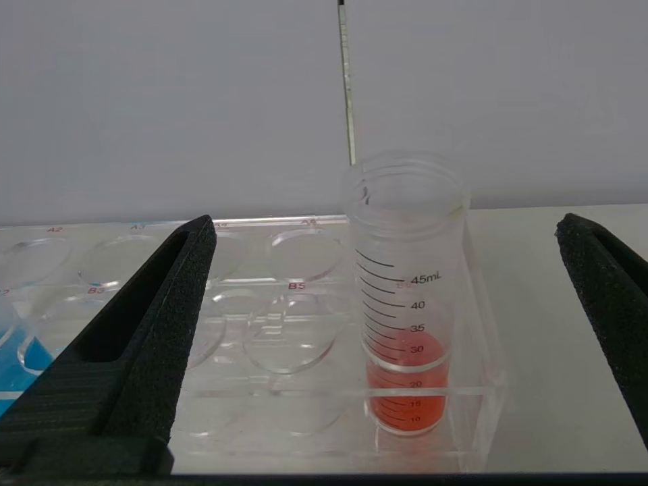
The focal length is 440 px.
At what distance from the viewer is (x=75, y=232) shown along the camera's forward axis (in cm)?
33.4

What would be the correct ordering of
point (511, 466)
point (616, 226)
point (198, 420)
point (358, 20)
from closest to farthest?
point (511, 466), point (198, 420), point (358, 20), point (616, 226)

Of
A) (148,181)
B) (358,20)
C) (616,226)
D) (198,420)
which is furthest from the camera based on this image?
(148,181)

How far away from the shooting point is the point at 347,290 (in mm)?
247

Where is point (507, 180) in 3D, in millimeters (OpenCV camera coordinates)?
(127, -43, 292)

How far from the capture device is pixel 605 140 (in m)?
0.269

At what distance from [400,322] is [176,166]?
0.236 meters

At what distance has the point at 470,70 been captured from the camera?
25.0cm

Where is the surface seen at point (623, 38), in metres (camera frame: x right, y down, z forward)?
(0.170, -0.116, 0.232)

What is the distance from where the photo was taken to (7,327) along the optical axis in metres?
0.161

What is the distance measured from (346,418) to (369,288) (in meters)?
0.103

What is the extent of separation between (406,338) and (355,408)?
0.090 metres

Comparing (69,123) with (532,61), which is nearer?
(532,61)

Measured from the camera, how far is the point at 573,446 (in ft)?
0.600

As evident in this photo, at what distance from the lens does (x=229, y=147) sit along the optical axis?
0.293 m

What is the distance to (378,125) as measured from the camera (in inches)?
10.84

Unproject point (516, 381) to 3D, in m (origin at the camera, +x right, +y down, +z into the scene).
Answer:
(0.096, 0.069, 0.210)

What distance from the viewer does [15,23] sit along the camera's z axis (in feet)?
0.836

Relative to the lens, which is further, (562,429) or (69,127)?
(69,127)

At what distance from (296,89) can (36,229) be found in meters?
0.235

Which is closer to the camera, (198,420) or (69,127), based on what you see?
(198,420)

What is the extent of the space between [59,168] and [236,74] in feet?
0.491

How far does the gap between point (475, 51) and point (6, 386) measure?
0.268 meters
